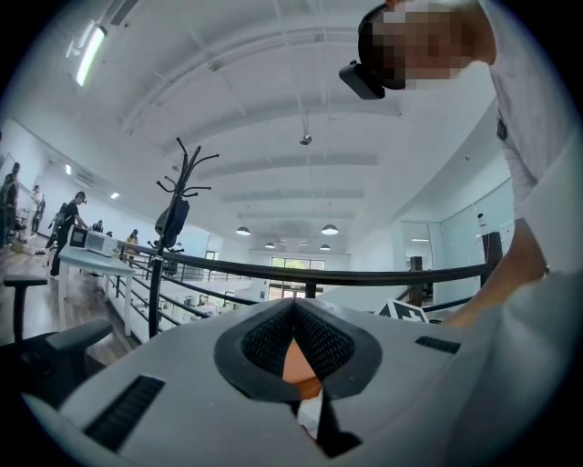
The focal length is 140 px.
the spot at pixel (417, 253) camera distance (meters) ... 3.4
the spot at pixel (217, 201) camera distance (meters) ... 5.7
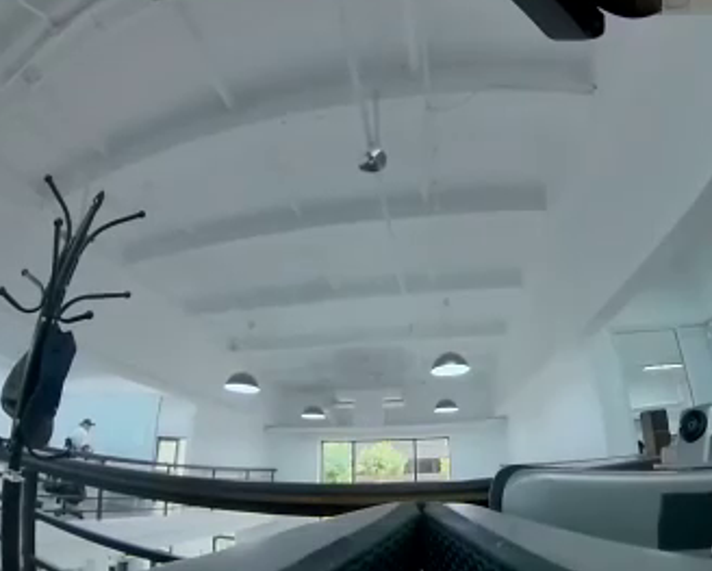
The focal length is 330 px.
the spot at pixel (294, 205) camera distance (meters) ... 4.0
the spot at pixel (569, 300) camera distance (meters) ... 3.5
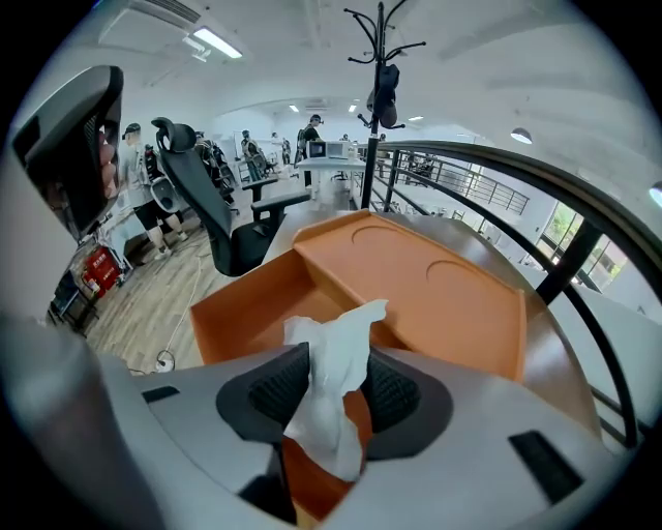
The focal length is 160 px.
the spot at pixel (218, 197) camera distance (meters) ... 0.8
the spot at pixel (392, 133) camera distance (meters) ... 4.4
